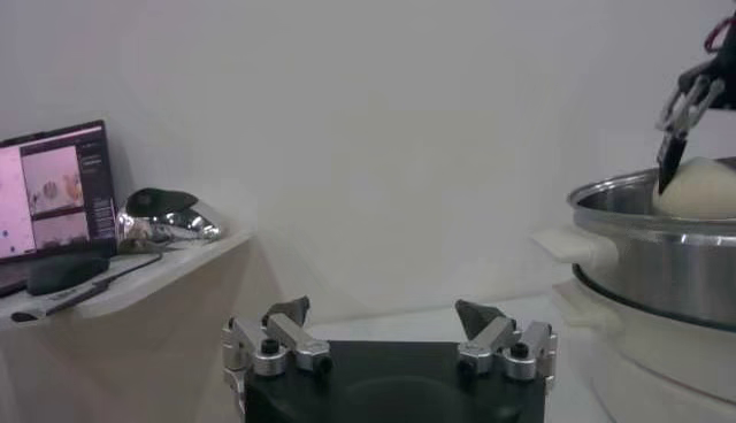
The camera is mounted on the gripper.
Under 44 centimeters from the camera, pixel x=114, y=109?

Nope.

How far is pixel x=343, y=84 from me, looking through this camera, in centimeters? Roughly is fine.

Approximately 68 centimeters.

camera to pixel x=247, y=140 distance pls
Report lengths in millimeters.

Approximately 719 millimeters.

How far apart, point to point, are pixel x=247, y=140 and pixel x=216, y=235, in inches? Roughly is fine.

Approximately 7 inches.

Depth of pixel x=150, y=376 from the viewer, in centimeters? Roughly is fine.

Approximately 83 centimeters.

